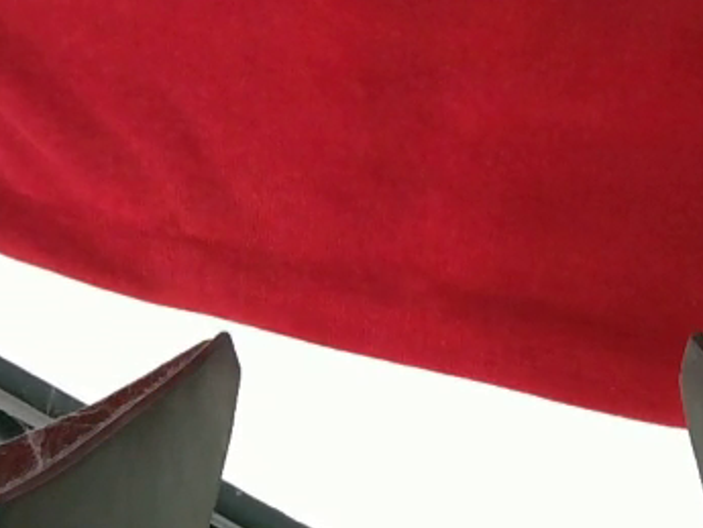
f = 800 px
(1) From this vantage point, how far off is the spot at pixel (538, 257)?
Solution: 204 millimeters
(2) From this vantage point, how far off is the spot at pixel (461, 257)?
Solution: 214 millimeters
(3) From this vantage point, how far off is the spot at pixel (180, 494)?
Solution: 126 millimeters
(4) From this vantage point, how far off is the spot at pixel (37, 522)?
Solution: 87 millimeters
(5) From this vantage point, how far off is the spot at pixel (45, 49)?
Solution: 254 millimeters
